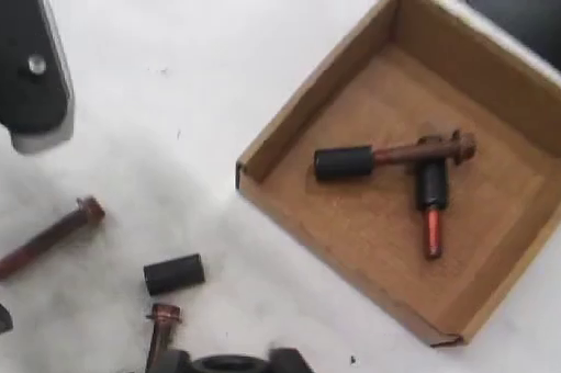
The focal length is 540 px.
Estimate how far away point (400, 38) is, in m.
0.355
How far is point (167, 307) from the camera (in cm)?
30.8
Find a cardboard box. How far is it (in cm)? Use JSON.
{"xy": [415, 74], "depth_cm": 35.6}
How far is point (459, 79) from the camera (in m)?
0.348
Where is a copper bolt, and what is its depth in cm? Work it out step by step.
Position in the image: (461, 148)
Opposite edges: (387, 148), (475, 147)
Apparent size = sqrt((475 - 387)^2 + (148 - 147)^2) = 88 px
True size: about 5.0 cm
Depth = focal length * true size / apparent size = 540 * 5.0 / 88 = 30.7 cm
